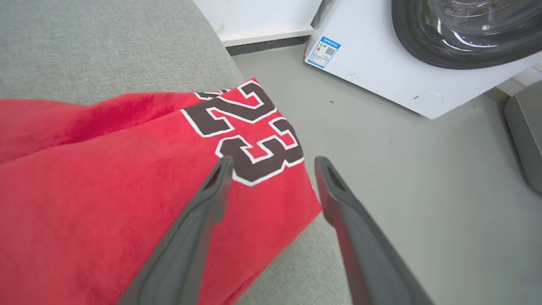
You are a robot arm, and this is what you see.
I want to know how far the white washing machine at x=406, y=54 is from the camera. A rough figure will do. Tell me briefly.
69 cm from the camera.
whats closer to the camera the grey floor at x=402, y=169 or the garment at x=105, y=198
Answer in a sentence.
The garment is closer.
What's the additional depth of the point at x=273, y=54 compared with the point at x=394, y=205? A rough figure will do. Tell me briefly.
Something like 13 cm.
Determine the distance from the grey floor at x=402, y=169 to the white washing machine at x=406, y=54. A rough figure will do. Answer in a sentence.
They're about 40 cm apart.
What's the depth to the point at x=316, y=234? A rough figure will do. Tell me briefly.
Roughly 16 cm.
Compute the norm of the vector from the garment at x=105, y=198 to the point at x=45, y=68. A rough figure will do. Tell me briefly.
Close to 13 cm.
Next: the point at x=45, y=68 or the point at x=150, y=150, which is closer to the camera? Tell me briefly.
The point at x=150, y=150, I think.
